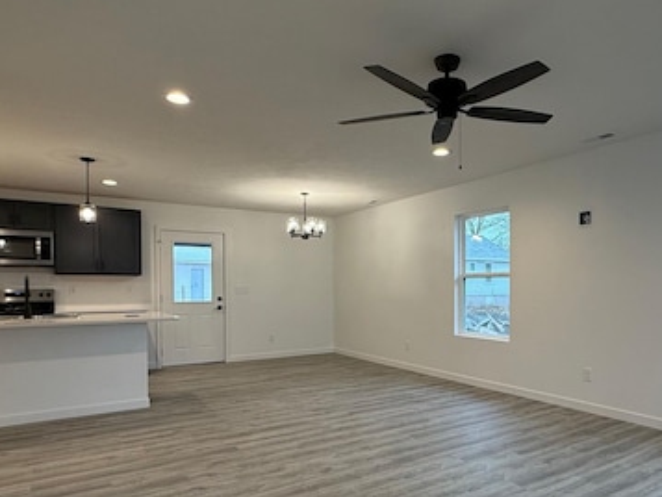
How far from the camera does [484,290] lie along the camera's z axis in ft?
19.3

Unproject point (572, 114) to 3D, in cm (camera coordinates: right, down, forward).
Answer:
(195, -106, 364)

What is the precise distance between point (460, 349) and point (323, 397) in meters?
1.96

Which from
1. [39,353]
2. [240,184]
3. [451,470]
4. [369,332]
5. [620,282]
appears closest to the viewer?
[451,470]

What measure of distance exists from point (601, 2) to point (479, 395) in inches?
164

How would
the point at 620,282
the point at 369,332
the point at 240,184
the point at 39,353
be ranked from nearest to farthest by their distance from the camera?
the point at 620,282 → the point at 39,353 → the point at 240,184 → the point at 369,332

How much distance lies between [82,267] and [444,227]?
5190 millimetres

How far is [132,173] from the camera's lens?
612 centimetres

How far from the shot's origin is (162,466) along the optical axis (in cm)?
349

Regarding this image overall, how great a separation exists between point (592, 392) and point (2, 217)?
24.9 ft

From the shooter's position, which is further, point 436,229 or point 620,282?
point 436,229

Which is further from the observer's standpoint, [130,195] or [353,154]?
[130,195]

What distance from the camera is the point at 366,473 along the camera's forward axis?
10.2ft

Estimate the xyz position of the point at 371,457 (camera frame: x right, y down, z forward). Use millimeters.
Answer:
(327, 1597, 3428)

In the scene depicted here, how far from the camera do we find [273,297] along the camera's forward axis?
8.64 m

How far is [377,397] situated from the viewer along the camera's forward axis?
17.3 feet

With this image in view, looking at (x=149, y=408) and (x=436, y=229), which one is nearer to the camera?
(x=149, y=408)

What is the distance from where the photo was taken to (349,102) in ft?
12.0

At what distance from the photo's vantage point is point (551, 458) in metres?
3.17

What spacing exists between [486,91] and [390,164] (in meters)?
2.71

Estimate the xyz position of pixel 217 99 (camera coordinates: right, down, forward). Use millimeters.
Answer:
(-778, -1059, 3729)

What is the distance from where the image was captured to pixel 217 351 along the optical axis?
8.22m

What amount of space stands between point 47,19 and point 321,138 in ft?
7.15
